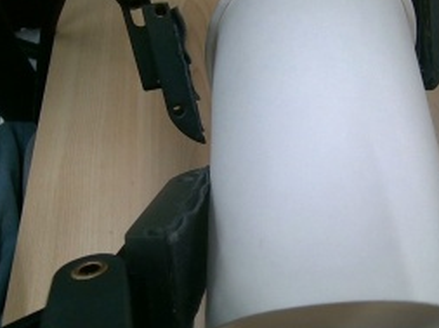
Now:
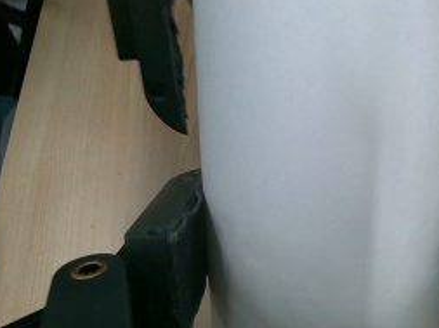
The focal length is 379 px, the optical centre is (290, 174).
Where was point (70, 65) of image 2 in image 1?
[82, 88]
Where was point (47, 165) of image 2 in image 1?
[67, 181]
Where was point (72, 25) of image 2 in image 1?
[82, 51]
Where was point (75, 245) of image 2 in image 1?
[96, 251]
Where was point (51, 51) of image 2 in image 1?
[64, 77]
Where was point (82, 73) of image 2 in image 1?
[93, 95]
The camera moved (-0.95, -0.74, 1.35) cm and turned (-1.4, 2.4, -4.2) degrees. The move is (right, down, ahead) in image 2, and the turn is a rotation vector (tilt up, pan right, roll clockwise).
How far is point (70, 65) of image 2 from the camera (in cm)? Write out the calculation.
In image 1: (82, 88)
Lens distortion: small
Corrected for the turn = (82, 88) rotated by (1.4, -2.4, 4.2) degrees = (67, 60)
Disparity in y = 60 - 65 = -5 px, too small to triangulate
Depth ≈ 27.4 cm
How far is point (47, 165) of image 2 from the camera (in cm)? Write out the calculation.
In image 1: (67, 181)
Lens distortion: small
Corrected for the turn = (67, 181) rotated by (1.4, -2.4, 4.2) degrees = (45, 154)
Disparity in y = 154 - 165 = -11 px
Pixels from centre = 154 - 174 = -20 px
Depth = (focal length × move down - pixels from centre × move ahead) / disparity = (379 × (-0.74) - (-20) × 1.35) / (-11) = (-280.46 - (-27)) / (-11) = -253.46 / (-11) = 23.0 cm
